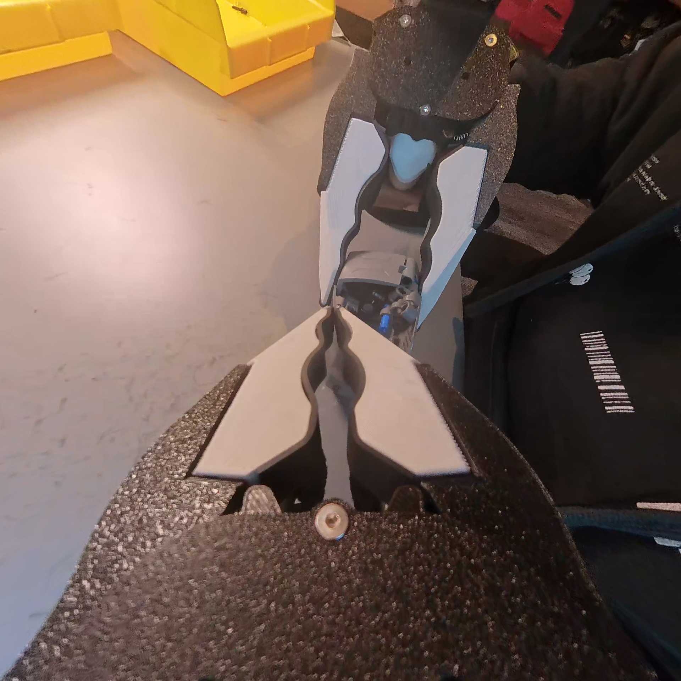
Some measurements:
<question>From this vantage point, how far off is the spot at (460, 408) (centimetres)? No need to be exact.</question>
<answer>8 cm</answer>
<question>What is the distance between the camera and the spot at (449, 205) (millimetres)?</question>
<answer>156 mm</answer>
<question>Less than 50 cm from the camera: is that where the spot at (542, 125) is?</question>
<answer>Yes</answer>
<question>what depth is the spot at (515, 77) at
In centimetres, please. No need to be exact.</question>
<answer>24 cm</answer>
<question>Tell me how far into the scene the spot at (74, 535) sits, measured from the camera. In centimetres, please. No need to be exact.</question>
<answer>14 cm</answer>
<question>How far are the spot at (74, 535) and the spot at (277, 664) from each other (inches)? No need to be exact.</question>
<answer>7 in</answer>
